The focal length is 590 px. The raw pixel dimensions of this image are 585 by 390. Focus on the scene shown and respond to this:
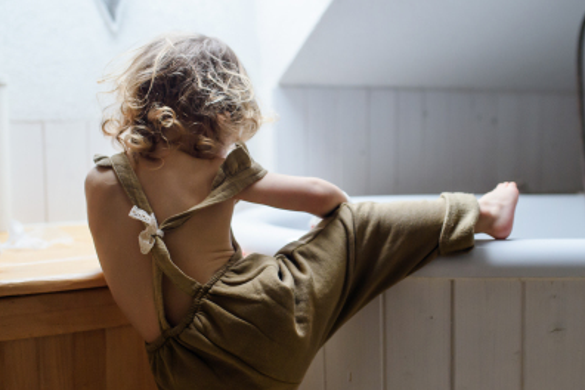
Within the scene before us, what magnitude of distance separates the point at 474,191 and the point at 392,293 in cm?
123

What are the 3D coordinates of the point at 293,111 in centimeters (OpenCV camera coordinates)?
(0, -24, 174)

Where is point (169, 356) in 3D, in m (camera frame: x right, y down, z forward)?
(-0.15, 0.20, 0.74)

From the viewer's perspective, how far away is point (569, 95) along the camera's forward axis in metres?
1.96

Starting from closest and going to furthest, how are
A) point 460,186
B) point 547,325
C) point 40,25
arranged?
1. point 547,325
2. point 40,25
3. point 460,186

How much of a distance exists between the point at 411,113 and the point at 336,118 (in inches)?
9.9

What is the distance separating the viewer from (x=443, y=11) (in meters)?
1.52

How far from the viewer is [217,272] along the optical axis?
2.49 ft

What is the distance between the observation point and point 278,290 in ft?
2.40

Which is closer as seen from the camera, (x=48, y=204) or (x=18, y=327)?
(x=18, y=327)

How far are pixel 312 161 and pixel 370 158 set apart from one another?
188 millimetres

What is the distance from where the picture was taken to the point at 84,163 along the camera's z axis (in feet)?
5.38

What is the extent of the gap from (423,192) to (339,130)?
0.34 m

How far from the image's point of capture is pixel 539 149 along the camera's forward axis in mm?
1960

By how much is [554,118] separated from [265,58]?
997mm

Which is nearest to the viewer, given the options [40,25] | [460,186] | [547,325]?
[547,325]

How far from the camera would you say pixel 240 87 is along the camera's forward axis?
0.78m

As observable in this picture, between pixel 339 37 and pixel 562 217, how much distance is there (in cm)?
75

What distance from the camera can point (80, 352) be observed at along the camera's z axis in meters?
0.88

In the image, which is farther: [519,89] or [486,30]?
[519,89]

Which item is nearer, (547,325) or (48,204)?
(547,325)

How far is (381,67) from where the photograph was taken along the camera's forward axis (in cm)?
172

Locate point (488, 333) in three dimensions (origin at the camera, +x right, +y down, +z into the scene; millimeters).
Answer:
(262, 185, 769)
